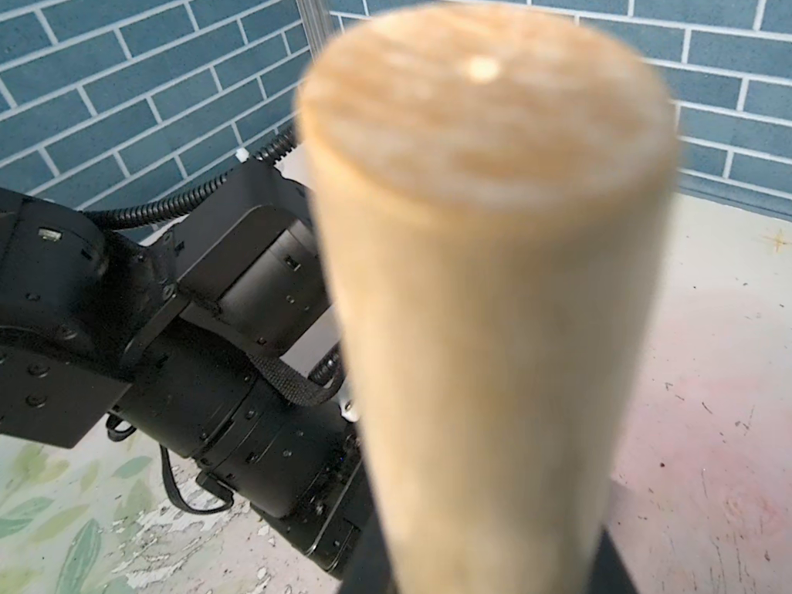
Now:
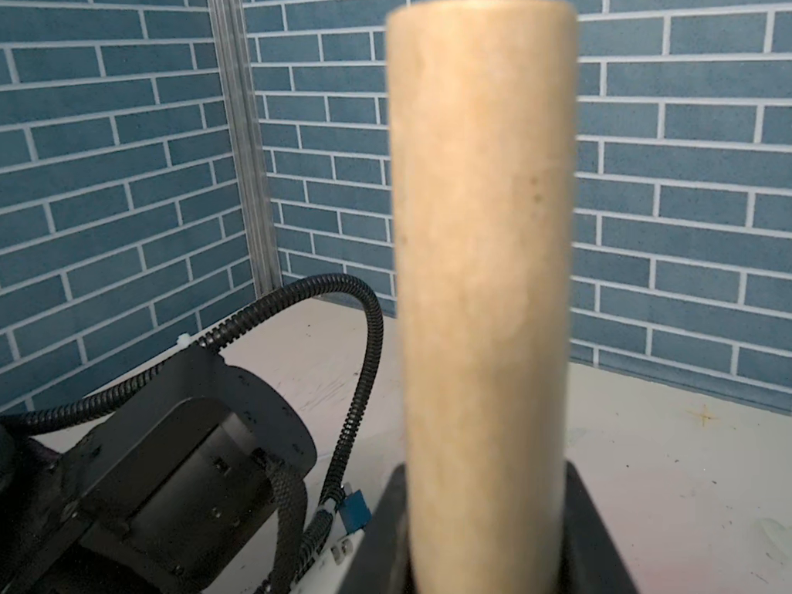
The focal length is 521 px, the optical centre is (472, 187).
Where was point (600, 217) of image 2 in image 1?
[689, 31]
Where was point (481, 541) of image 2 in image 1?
moved
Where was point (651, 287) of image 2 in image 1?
[738, 109]
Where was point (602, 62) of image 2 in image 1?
out of view
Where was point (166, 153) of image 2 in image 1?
out of view
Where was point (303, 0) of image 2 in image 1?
out of view
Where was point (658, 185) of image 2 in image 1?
out of view
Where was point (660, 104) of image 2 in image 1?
out of view
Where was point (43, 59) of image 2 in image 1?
out of view
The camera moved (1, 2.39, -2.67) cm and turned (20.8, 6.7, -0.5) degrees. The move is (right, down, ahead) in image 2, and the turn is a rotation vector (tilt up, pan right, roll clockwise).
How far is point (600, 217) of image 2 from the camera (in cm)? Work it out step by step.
In image 1: (689, 31)
Lens distortion: small, but non-square pixels can throw off triangulation
Depth by eye ≈ 61.3 cm
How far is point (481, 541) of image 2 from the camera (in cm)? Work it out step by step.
In image 1: it moved, so can't triangulate
Depth by eye ≈ 6.4 cm
